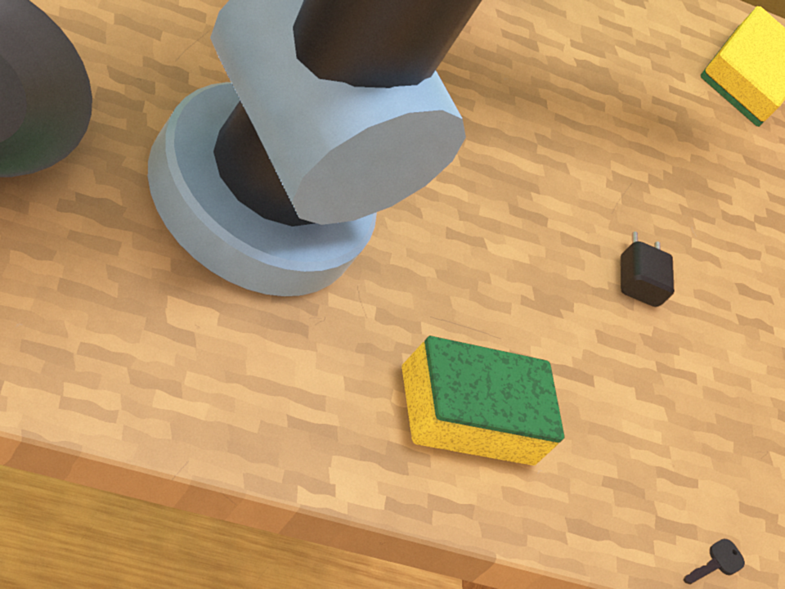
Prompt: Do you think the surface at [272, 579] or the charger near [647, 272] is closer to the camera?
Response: the charger near [647, 272]

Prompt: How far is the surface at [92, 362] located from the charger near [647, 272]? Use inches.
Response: approximately 16.6 in

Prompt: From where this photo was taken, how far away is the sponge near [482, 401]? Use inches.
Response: approximately 44.1 in

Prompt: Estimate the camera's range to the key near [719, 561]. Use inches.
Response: approximately 46.9 in

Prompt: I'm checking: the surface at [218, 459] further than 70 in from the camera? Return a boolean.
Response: false

